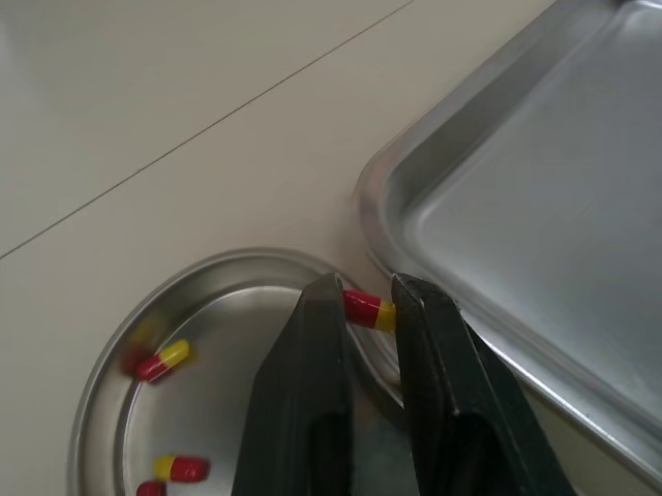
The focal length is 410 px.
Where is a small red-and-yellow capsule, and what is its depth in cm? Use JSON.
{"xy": [178, 469], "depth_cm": 14.2}
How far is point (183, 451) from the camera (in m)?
0.148
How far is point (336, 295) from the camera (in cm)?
8.1
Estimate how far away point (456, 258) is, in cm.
18.2
